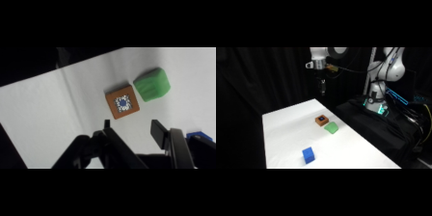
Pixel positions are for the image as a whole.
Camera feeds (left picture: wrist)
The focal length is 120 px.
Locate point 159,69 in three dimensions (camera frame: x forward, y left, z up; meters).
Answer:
(0.363, -0.159, 0.124)

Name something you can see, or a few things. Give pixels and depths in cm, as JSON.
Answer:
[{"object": "green block", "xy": [152, 84], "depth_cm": 35.6}]

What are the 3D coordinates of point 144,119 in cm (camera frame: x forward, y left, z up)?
(43.0, -13.2, -3.6)

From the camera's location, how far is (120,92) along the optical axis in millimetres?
365

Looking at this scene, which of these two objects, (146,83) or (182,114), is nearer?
(146,83)

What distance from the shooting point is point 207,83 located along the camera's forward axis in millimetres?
400

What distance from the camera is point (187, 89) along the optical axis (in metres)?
0.404

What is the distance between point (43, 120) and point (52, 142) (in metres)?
0.090

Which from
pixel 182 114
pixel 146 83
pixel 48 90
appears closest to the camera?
pixel 146 83

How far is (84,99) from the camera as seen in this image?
1.332ft

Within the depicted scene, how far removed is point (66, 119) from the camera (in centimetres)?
42.4

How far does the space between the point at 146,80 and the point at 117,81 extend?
0.093 metres

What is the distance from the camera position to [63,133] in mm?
439

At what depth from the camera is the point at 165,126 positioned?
439 millimetres

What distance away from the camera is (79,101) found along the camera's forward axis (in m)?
0.408

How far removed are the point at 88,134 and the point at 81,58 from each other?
0.844 metres

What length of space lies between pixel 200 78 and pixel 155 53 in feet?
0.584

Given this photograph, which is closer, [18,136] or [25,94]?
[25,94]
